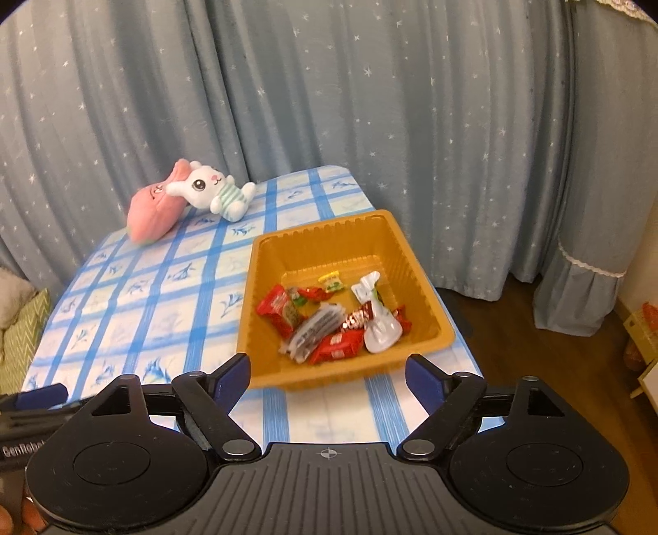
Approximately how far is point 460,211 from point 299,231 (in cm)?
87.5

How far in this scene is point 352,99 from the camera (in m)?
0.78

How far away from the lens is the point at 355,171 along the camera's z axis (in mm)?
930

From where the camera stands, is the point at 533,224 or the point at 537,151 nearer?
the point at 537,151

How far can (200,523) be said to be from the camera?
3.5cm

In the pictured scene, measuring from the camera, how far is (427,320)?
0.30 metres

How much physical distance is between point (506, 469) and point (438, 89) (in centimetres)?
106.1

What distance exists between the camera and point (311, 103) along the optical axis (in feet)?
2.55

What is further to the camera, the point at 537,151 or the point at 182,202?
the point at 537,151

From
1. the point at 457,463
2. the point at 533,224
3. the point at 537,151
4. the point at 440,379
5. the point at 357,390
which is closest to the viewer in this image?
the point at 457,463

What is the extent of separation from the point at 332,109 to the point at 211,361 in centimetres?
75.7

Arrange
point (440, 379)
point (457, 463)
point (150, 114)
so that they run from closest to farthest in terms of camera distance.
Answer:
1. point (457, 463)
2. point (440, 379)
3. point (150, 114)

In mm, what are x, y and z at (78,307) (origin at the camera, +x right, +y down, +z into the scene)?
(-571, 51, 535)

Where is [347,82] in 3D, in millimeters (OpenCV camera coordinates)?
(56, -577, 745)

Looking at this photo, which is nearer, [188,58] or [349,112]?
[188,58]

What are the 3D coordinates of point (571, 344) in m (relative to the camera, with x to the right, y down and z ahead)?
(1.077, 0.261, 1.030)

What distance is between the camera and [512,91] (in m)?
0.73

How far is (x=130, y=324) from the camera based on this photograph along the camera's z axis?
1.524 feet

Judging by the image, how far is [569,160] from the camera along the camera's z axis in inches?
34.27

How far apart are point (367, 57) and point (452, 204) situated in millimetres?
641

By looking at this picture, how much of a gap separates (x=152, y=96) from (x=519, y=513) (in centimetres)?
105.6

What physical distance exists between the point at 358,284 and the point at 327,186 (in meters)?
0.38

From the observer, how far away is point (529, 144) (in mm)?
817
